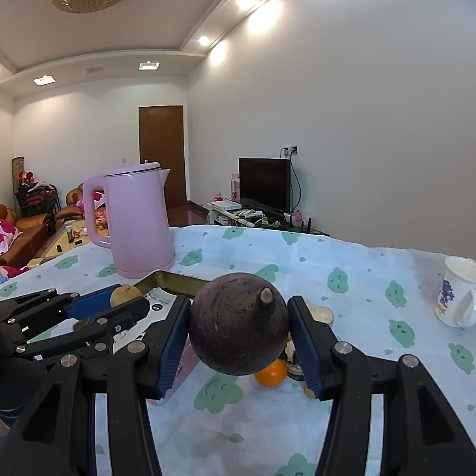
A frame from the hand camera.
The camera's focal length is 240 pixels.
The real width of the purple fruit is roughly 0.044 metres.
